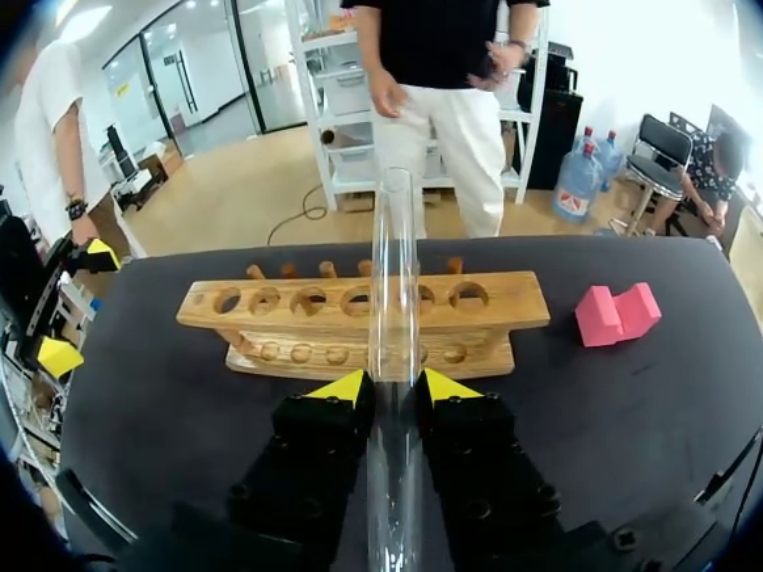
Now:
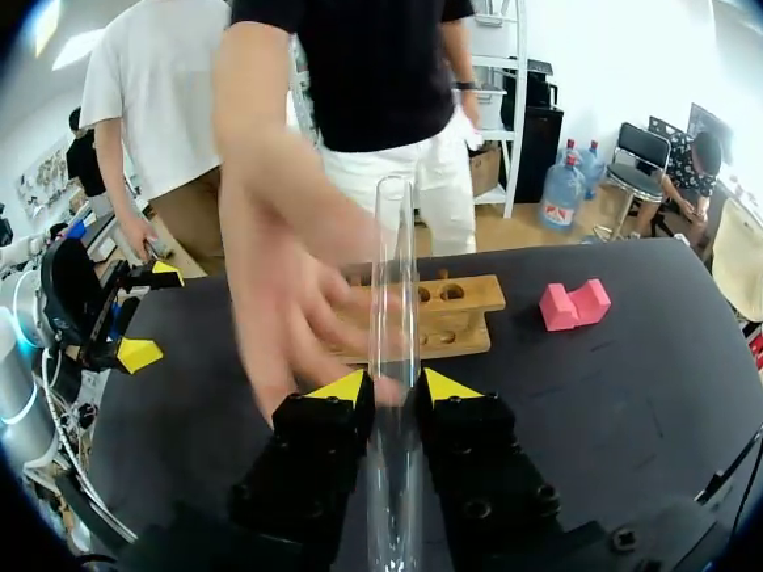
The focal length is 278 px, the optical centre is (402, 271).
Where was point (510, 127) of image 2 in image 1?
[527, 109]
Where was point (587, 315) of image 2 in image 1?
[633, 328]
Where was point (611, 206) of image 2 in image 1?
[626, 200]
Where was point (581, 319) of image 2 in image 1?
[625, 333]
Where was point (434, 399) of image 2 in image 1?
on the gripper
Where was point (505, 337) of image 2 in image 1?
[531, 354]
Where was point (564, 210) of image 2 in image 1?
[579, 200]
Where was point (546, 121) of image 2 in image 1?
[564, 106]
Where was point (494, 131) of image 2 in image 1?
[510, 112]
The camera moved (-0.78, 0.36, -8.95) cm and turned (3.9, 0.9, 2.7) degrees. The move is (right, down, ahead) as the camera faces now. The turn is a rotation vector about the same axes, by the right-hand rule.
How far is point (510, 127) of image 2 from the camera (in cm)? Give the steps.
In image 1: (527, 109)
Lens distortion: too large to triangulate
Estimated depth ≈ 133.6 cm
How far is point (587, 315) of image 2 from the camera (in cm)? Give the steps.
In image 1: (633, 328)
Lens distortion: too large to triangulate
Estimated depth ≈ 27.9 cm
